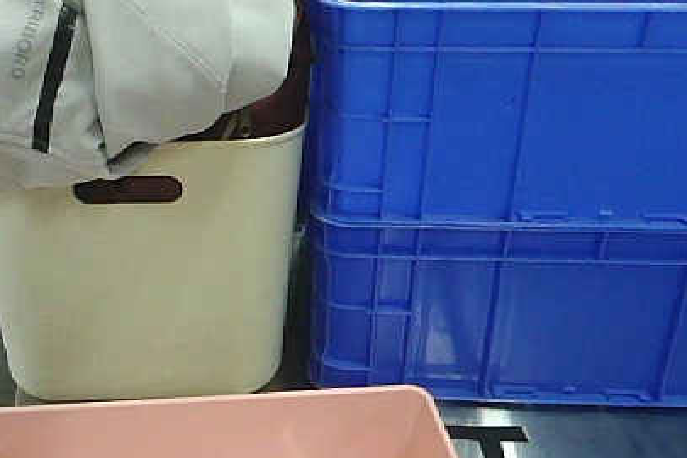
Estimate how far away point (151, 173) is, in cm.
59.1
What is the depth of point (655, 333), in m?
0.657
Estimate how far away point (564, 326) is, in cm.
65.9
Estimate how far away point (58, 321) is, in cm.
63.9
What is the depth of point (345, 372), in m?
0.680
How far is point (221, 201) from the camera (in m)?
0.600
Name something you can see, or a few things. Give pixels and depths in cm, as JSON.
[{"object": "grey jacket", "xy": [109, 2], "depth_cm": 45.9}, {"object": "cream plastic basket", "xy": [168, 273], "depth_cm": 62.6}]
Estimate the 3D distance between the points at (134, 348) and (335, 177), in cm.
20.6
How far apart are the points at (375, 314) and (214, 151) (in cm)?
18.6
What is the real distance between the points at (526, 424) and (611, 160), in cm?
22.3
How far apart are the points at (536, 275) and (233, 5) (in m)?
0.313
